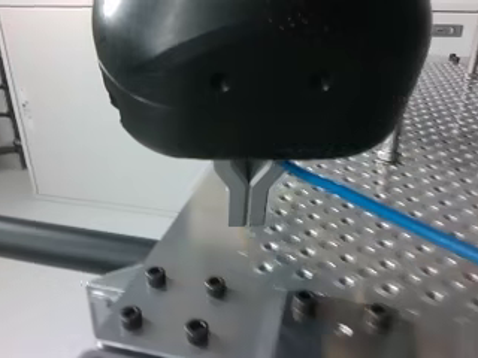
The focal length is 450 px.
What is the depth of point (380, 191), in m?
0.311
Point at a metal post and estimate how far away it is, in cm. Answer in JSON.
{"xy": [39, 242], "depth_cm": 31.3}
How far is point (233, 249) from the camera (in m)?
0.249
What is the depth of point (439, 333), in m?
0.192
